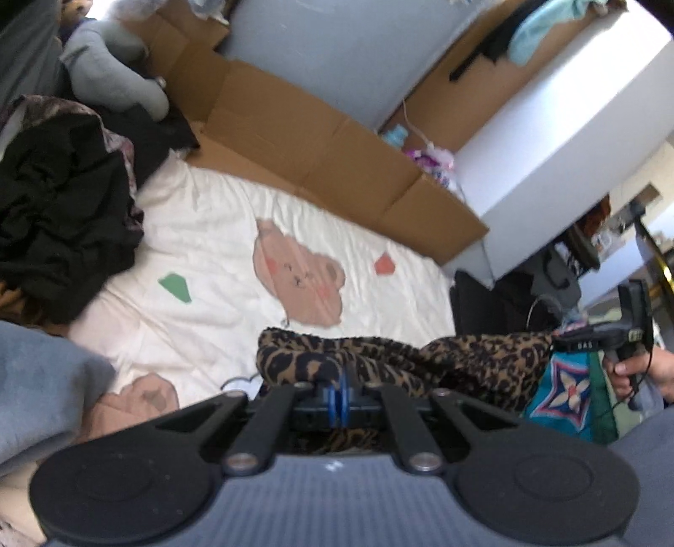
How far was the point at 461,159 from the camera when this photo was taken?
842 millimetres

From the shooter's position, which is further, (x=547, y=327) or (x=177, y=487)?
(x=547, y=327)

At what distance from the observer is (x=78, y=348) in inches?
9.61

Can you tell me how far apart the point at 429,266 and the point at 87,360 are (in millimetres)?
776

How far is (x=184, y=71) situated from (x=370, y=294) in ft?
2.185

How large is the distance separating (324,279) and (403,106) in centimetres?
63.6

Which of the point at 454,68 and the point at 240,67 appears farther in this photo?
the point at 454,68

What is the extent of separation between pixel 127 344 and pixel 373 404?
1.181 ft

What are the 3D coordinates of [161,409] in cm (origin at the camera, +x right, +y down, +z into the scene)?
(-21.0, 14.5, 31.1)

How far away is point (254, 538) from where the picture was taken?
35 mm

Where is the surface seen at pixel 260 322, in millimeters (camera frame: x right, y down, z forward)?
(-111, 48, 453)

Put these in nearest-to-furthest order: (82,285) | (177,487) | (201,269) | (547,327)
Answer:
(177,487) < (82,285) < (201,269) < (547,327)

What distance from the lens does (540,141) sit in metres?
0.547

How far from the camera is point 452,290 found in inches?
30.93

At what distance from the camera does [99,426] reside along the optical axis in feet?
0.828

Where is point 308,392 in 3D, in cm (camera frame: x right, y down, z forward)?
(-0.8, 3.4, 9.8)

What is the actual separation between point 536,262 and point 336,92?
81.3 centimetres

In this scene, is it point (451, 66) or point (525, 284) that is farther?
point (525, 284)

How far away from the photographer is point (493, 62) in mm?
583

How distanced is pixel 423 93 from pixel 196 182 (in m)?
0.700

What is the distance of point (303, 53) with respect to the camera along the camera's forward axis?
514 millimetres

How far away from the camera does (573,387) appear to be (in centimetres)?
50.7

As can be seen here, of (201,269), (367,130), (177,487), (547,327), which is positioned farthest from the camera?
(547,327)
